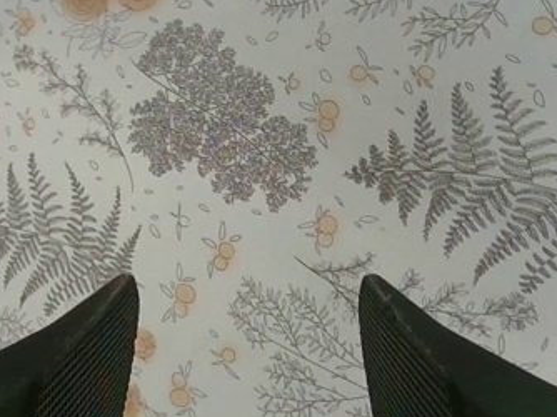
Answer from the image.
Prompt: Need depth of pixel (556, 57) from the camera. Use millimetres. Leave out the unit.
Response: 302

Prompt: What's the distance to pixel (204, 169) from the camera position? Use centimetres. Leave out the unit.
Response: 37

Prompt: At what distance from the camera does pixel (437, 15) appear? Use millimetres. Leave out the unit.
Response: 322

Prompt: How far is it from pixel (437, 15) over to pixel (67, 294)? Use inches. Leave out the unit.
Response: 11

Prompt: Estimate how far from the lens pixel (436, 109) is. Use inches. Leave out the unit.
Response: 13

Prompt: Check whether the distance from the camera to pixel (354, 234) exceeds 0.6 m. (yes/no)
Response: no

